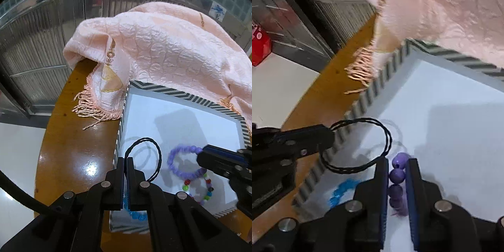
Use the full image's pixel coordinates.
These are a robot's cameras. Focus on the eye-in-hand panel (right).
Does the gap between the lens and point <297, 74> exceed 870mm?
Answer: Yes
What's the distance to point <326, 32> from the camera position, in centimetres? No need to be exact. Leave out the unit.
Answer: 129
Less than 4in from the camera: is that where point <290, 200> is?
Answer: No
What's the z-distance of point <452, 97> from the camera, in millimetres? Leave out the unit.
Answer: 218
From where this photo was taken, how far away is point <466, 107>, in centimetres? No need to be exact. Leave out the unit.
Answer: 21
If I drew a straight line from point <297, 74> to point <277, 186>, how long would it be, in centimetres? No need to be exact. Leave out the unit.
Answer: 184
